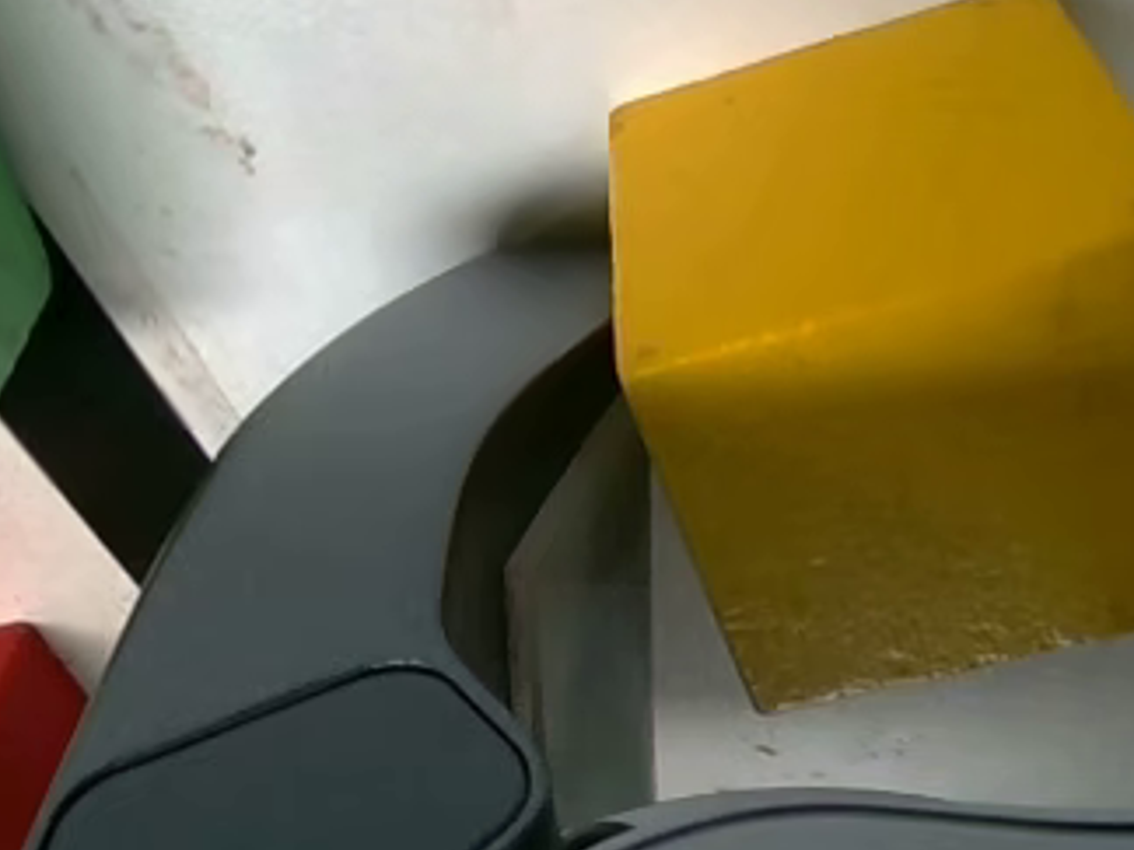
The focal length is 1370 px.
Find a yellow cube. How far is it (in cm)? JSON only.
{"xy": [915, 323], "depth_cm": 8.9}
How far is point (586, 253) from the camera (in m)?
0.115
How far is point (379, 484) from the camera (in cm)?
8.8
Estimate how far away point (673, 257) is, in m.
0.099
